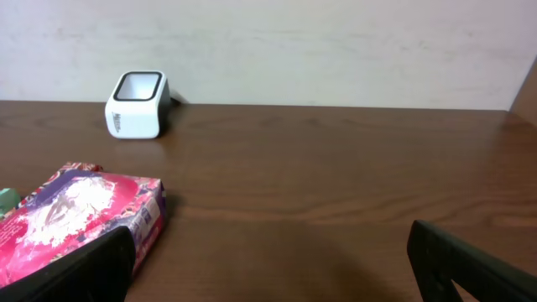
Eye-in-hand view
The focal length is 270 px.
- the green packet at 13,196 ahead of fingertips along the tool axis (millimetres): 173
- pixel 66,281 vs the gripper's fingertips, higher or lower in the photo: lower
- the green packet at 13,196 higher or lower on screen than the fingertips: higher
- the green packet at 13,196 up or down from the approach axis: down
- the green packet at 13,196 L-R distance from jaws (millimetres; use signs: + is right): -277
